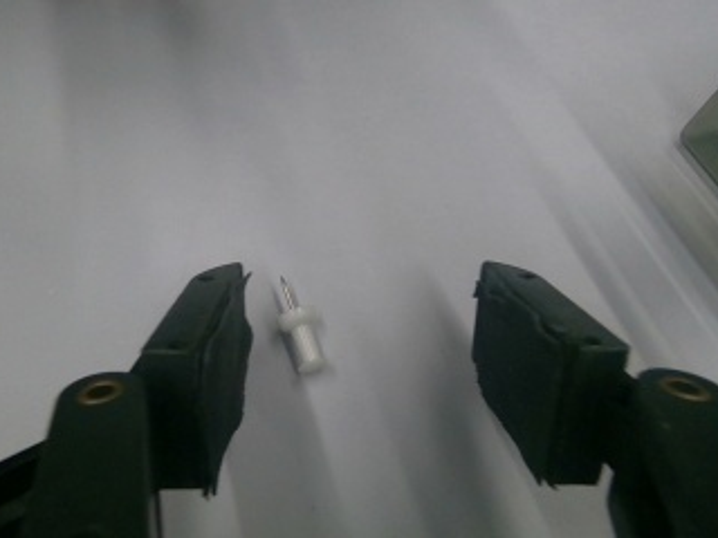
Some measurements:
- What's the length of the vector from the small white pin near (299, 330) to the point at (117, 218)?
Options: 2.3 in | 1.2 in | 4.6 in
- 2.3 in
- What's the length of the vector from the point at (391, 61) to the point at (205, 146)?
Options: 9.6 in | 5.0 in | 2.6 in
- 2.6 in
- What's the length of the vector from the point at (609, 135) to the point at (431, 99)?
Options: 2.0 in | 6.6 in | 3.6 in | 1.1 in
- 2.0 in
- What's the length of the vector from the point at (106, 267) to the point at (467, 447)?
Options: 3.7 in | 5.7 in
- 3.7 in
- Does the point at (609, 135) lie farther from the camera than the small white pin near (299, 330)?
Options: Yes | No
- Yes
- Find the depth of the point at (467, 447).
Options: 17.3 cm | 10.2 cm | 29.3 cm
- 10.2 cm
